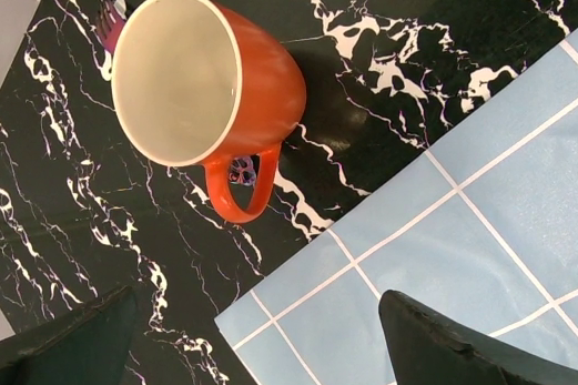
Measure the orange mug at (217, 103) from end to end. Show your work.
Real span ≈ 11.4 cm
Edge pixels: (123, 29), (279, 152)
Span in the image = √((279 − 123)² + (152 − 29)²) = 199 px
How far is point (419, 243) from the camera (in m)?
0.267
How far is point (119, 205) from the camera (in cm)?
39.0
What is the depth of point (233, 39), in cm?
19.1
